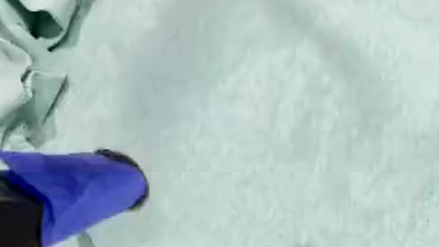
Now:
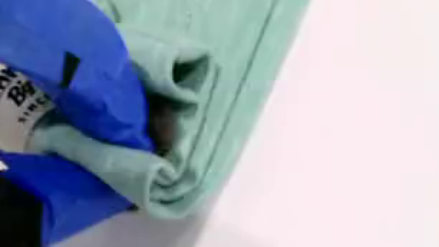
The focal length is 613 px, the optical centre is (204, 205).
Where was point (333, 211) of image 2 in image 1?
out of view
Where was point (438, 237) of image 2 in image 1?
out of view
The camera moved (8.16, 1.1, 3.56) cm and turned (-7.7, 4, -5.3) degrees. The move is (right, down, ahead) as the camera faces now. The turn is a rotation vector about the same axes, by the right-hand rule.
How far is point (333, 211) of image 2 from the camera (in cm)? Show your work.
Match in image 1: out of view, so can't triangulate
Estimated depth ≈ 10.6 cm
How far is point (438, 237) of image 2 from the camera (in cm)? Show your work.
Match in image 1: out of view, so can't triangulate
Estimated depth ≈ 9.8 cm
